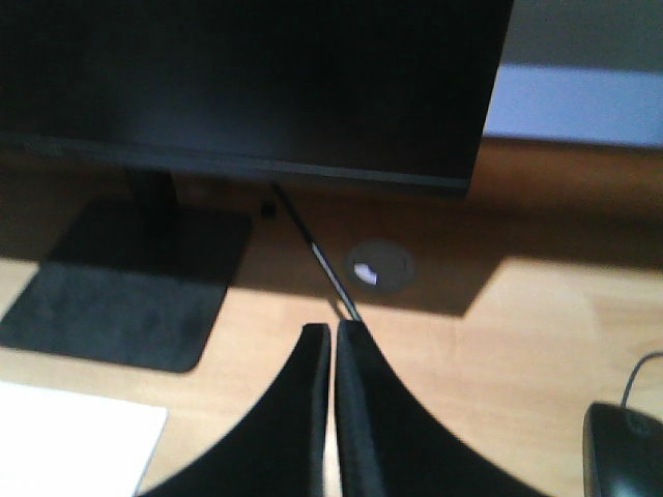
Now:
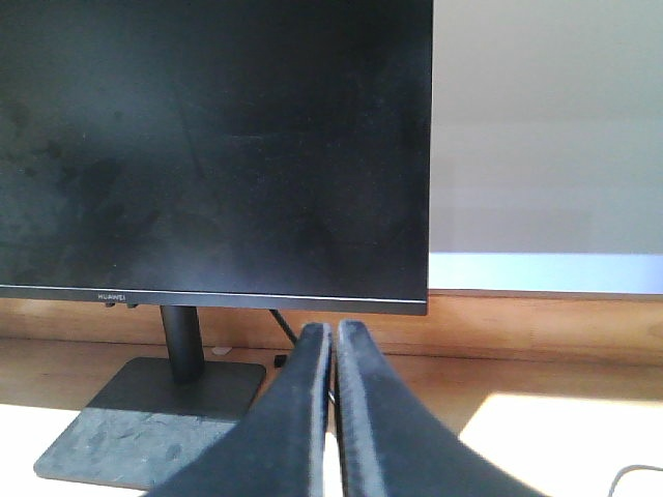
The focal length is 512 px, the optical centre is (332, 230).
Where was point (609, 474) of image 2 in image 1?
[631, 357]
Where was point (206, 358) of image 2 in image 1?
[180, 200]
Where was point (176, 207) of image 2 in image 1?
[119, 31]
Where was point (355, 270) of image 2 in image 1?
[380, 138]
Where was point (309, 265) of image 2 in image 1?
[315, 127]
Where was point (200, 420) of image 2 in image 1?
[179, 284]
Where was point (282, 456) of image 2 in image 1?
on the gripper
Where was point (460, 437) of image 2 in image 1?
[471, 308]
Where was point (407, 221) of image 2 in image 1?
[465, 73]
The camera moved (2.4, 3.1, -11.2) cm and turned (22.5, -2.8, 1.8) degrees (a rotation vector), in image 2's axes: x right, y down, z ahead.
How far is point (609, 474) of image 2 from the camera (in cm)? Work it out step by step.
In image 1: (631, 357)
Lens distortion: small
Without the rotation = (631, 357) rotated by (-22.5, 2.8, -1.8) degrees = (741, 604)
Shift in x = 741 - 609 = 132 px
Pixels from centre = 741 - 332 = 409 px
Depth = (focal length * move right - pixels from centre * move ahead) / shift = (512 * 2.4 - 409 * (-11.2)) / 132 = (1228.8 - (-4580.8)) / 132 = 5809.6 / 132 = 44.0 cm
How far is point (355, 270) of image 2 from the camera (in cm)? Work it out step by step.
In image 1: (380, 138)
Lens distortion: small
Without the rotation = (380, 138) rotated by (-22.5, 2.8, -1.8) degrees = (406, 340)
Shift in y = 340 - 270 = 70 px
Pixels from centre = 340 - 230 = 110 px
Depth = (focal length * move down - pixels from centre * move ahead) / shift = (512 * 3.1 - 110 * (-11.2)) / 70 = (1587.2 - (-1232)) / 70 = 2819.2 / 70 = 40.3 cm
